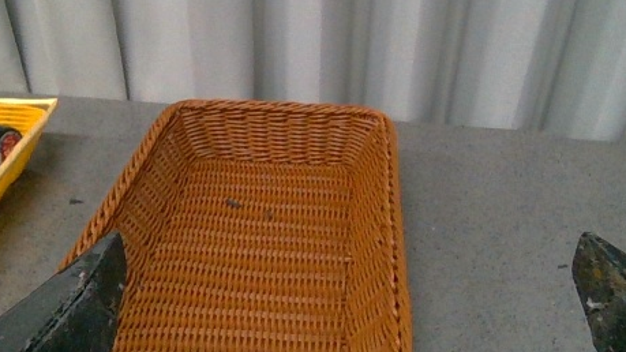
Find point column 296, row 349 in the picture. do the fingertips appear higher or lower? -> The fingertips are higher in the picture.
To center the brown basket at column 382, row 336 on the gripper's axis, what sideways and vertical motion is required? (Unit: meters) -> Move the gripper 0.049 m to the right and 0.228 m down.
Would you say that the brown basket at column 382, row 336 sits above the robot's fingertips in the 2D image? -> No.
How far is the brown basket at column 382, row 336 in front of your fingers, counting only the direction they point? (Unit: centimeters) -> I'd say 16.1 cm.
